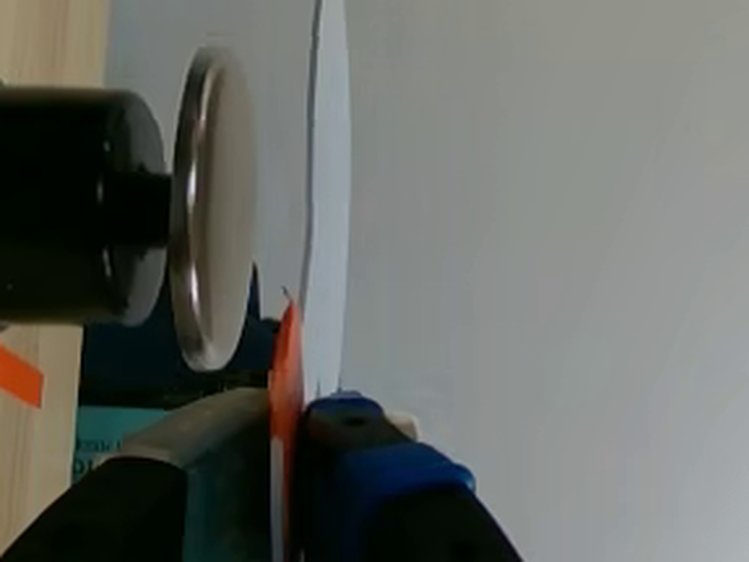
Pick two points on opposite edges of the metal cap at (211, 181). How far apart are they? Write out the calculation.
Physical span ≈ 4.7 cm
Endpoints: (211, 48), (211, 370)
Span in the image = 370 − 48 = 322 px
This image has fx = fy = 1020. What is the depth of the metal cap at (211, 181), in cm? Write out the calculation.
Depth = focal length × physical span ÷ span in the image = 1020 × 4.7 ÷ 322 = 14.9 cm
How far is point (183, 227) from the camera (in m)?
0.143
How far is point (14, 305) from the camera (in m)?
0.151
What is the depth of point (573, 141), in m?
1.049
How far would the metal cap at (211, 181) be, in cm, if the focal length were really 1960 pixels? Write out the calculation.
Depth = focal length × physical span ÷ span in the image = 1960 × 4.7 ÷ 322 = 28.6 cm
